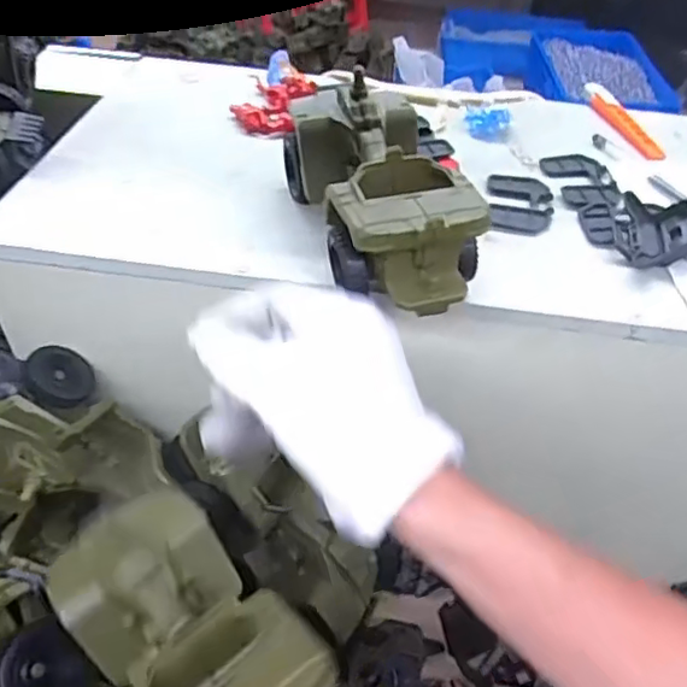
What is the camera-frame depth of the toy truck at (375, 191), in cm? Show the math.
Edges: (327, 86), (446, 311)
Actual span across the line of sight ≈ 15.3 cm
Span in pixels = √((446 − 327)² + (311 − 86)²) = 255 px
Focal length ≈ 710 px
Distance from the camera = focal length × actual span / span in pixels = 710 × 15.3 / 255 = 42.6 cm
